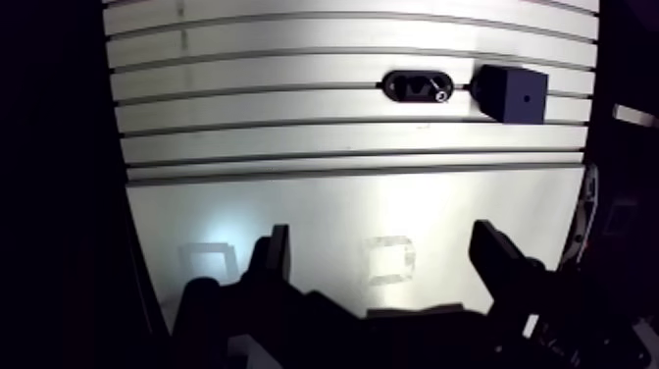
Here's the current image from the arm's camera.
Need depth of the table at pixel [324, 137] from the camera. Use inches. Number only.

21.1

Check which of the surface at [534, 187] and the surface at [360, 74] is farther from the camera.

surface at [534, 187]

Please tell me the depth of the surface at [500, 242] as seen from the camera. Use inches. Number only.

5.5

